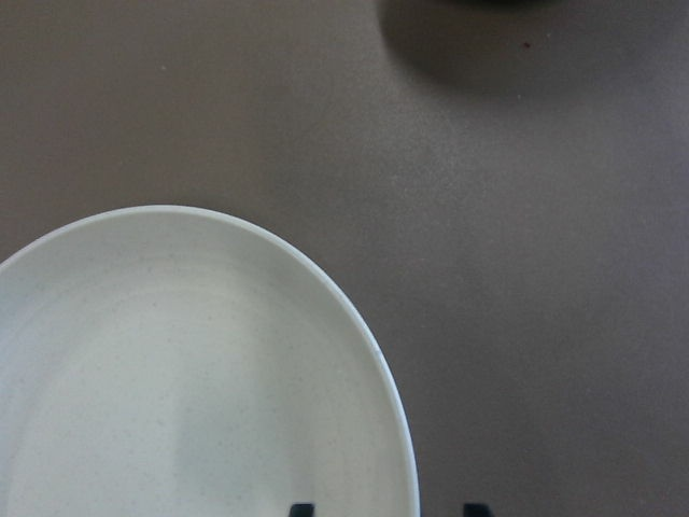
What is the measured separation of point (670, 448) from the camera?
0.152 metres

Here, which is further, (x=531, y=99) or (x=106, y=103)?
(x=106, y=103)

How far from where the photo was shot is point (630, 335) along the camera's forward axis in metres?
0.163

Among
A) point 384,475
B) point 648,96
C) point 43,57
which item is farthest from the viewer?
point 43,57

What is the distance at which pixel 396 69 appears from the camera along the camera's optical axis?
208 mm

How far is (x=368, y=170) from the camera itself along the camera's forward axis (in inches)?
7.78

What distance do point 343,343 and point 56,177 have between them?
157 millimetres

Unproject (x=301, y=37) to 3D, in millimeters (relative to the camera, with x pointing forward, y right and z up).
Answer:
(222, -20, 98)

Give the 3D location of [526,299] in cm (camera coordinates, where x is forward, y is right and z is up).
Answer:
(17.2, 6.3, -1.5)

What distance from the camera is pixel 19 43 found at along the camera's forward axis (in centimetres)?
25.7

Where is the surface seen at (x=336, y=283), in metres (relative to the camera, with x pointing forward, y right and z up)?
(0.187, -0.004, -0.010)

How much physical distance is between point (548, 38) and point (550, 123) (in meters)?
0.038

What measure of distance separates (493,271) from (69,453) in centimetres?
17.4

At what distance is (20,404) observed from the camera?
0.199 metres

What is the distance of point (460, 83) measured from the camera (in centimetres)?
20.0

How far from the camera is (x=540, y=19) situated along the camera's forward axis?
20.1cm

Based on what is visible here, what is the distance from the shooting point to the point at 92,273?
0.204m

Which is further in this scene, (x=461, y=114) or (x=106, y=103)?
(x=106, y=103)

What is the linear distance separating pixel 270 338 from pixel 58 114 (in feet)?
0.514

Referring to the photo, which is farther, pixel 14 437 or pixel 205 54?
pixel 205 54

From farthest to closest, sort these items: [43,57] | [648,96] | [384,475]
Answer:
1. [43,57]
2. [648,96]
3. [384,475]

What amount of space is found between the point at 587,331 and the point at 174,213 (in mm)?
158

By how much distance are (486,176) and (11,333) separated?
199mm
